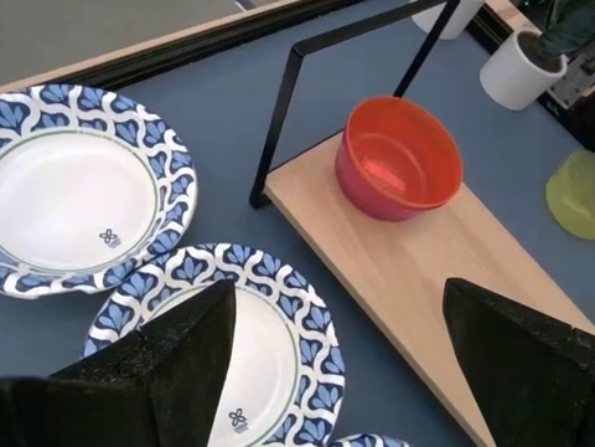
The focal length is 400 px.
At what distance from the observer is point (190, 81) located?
449 mm

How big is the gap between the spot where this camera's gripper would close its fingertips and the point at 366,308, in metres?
0.248

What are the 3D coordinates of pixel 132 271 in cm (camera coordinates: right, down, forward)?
(-12.3, 3.6, 30.0)

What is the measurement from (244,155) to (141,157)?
103 millimetres

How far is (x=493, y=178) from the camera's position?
1.754 ft

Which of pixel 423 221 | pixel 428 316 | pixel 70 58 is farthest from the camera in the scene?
pixel 70 58

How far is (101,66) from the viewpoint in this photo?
0.404 meters

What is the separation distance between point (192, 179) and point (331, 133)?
19.7 cm

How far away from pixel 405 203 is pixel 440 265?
0.092 m

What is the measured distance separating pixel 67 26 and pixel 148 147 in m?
1.456

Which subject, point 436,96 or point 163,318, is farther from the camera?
point 436,96

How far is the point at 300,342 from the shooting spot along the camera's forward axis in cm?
33.5

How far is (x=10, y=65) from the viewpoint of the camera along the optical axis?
1.327 m

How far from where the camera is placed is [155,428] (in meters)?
0.061

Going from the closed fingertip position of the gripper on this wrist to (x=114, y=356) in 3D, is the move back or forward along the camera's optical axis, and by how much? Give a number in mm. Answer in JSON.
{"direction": "back", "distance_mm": 44}

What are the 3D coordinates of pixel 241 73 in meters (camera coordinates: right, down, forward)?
(-0.067, -0.177, 0.477)

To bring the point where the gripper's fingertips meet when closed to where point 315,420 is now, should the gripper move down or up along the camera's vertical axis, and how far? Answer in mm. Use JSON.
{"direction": "down", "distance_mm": 127}

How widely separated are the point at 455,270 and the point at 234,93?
0.306 m

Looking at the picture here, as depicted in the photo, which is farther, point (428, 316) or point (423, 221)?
point (423, 221)

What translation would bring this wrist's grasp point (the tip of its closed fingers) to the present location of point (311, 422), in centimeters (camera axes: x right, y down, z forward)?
(-0.1, 12.9, 18.9)

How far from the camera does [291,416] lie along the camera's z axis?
1.016 ft

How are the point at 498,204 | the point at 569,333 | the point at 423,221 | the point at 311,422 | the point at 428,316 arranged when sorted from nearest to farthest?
the point at 569,333
the point at 311,422
the point at 428,316
the point at 423,221
the point at 498,204

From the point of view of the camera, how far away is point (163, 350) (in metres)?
0.066

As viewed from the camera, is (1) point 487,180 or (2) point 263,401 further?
(1) point 487,180

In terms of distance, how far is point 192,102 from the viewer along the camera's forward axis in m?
0.436

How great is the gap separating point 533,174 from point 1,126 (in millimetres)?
625

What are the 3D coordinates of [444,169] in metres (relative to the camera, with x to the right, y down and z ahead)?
(0.138, -0.050, 0.374)
